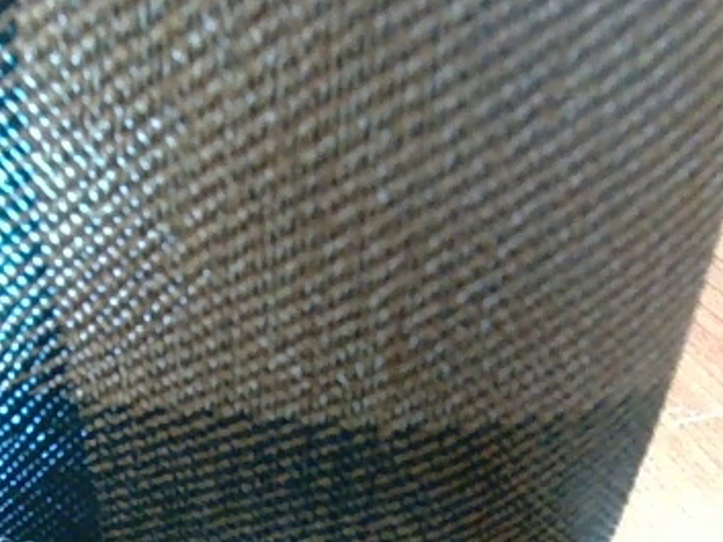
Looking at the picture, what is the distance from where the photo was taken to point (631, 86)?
0.056 metres

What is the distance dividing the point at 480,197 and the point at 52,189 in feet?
0.093

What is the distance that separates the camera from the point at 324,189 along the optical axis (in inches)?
2.10

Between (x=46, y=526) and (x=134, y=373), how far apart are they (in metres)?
0.017

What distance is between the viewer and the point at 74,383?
2.22 inches

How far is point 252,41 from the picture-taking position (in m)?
0.050

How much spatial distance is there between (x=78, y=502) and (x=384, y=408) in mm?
26

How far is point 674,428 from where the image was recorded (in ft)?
1.100

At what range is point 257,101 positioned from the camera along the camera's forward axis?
0.168 ft

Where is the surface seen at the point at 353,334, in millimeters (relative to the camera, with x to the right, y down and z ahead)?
(-1, 4, 57)

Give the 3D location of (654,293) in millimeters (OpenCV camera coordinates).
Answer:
(21, 2, 62)

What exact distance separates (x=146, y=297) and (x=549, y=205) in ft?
0.092

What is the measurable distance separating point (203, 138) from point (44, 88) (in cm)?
1.1

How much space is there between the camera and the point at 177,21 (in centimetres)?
4.9

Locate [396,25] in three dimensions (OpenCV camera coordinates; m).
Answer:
(0.002, -0.015, 0.051)

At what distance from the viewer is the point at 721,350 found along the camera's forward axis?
326mm

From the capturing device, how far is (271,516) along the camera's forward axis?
0.203 feet
